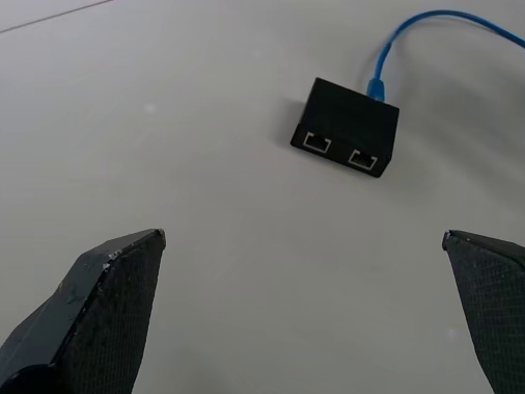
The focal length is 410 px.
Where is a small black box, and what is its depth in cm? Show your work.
Location: (346, 127)
Edges: (304, 111), (393, 145)
Size in pixels = √((393 − 304)² + (145 − 111)²) = 95 px
True size ≈ 5.4 cm
Depth = focal length × true size ÷ size in pixels = 410 × 5.4 ÷ 95 = 23.3 cm
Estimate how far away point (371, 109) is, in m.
0.24
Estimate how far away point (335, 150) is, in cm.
23.1
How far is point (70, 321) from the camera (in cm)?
6.0
